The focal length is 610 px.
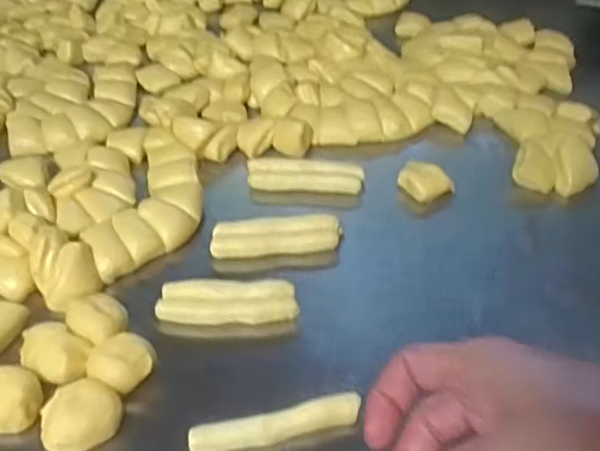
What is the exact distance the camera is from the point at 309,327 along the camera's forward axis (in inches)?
17.99

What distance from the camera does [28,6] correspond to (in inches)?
32.33

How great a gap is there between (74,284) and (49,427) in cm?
12.0

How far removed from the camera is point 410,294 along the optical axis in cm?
47.3

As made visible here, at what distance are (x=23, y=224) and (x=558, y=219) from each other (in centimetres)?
45.2

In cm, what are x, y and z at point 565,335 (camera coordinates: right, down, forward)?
(18.9, 7.8, 43.4)

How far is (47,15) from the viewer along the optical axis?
0.812 metres

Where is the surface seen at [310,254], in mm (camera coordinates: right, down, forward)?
(9, 24, 502)

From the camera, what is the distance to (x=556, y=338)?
1.417 feet

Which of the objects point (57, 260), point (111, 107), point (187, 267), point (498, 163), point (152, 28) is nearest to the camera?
point (57, 260)

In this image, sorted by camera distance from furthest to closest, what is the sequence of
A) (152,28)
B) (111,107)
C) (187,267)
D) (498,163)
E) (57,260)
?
(152,28)
(111,107)
(498,163)
(187,267)
(57,260)

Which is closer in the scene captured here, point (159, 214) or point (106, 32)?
point (159, 214)

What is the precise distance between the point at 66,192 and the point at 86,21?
0.340 m

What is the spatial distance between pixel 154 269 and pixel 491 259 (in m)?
0.279

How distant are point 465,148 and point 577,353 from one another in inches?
9.75

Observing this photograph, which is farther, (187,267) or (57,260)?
(187,267)

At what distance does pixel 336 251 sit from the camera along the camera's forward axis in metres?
0.505

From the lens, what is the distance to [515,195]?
1.819 ft

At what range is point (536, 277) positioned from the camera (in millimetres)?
478

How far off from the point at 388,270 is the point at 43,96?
427 mm

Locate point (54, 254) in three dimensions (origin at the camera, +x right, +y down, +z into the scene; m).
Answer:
(-0.191, 0.022, 0.473)

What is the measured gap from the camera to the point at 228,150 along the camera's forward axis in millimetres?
599

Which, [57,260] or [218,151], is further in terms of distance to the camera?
[218,151]
